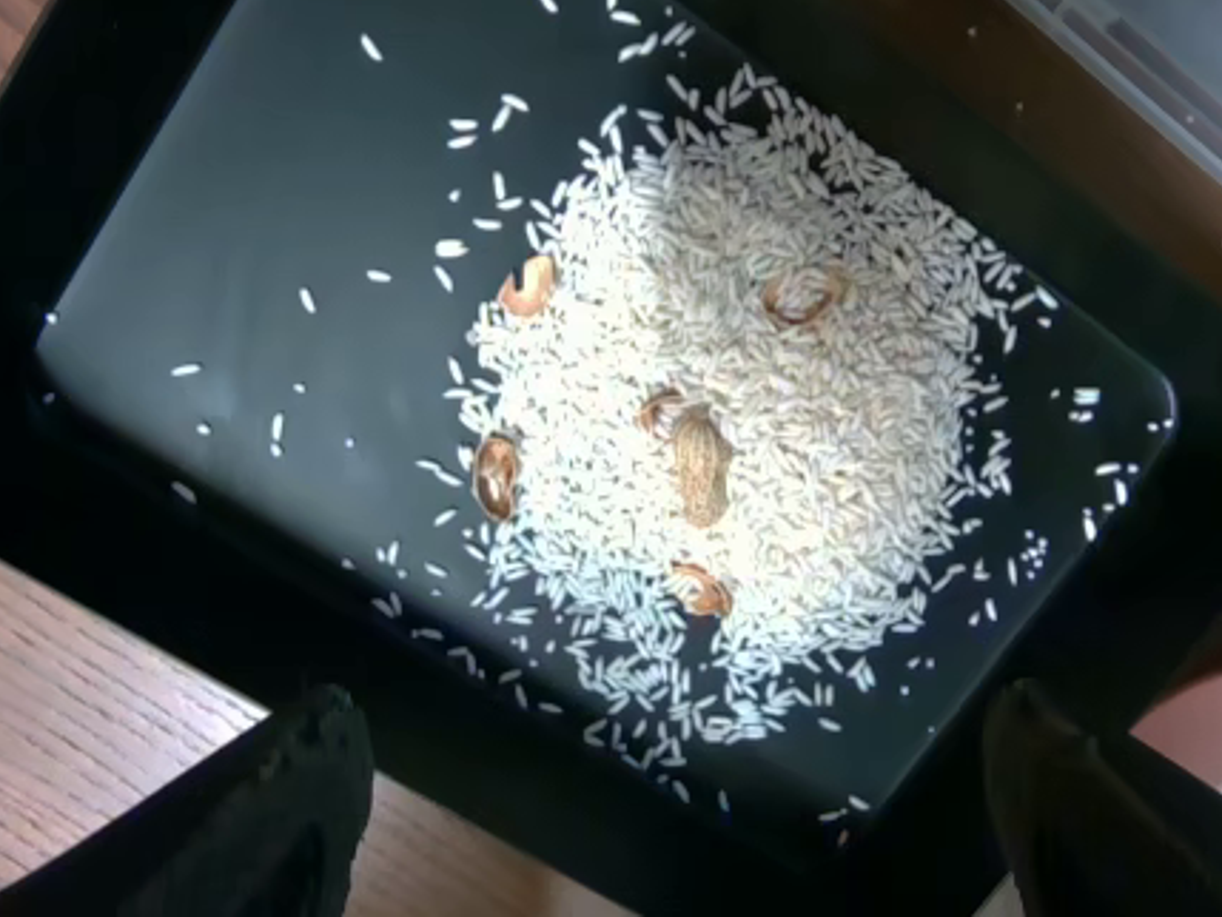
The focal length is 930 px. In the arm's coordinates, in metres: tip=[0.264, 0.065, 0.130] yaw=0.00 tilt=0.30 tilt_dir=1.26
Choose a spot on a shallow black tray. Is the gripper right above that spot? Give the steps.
Shallow black tray: at (1, 462)
Going straight down, the gripper lands at: (616, 447)
Error right in the image ≈ -0.139 m
Error up in the image ≈ 0.000 m
Image right, in the arm's axes = (cos(yaw), sin(yaw)) = (cos(0.00), sin(0.00)) = (1.000, 0.000)
Image up, in the arm's axes = (-sin(yaw), cos(yaw)) = (0.000, 1.000)
Move = error right × image right + error up × image up = -0.139 × (1.000, 0.000) + 0.000 × (0.000, 1.000) = (-0.139, 0.000) m
Target = tip + move = (0.264, 0.065) + (-0.139, 0.000) = (0.125, 0.065) m
Length of the move = √((-0.139)² + 0.000²) = 0.139 m
Lined up (within 0.02 m)? 0.139 ≥ 0.02, so no
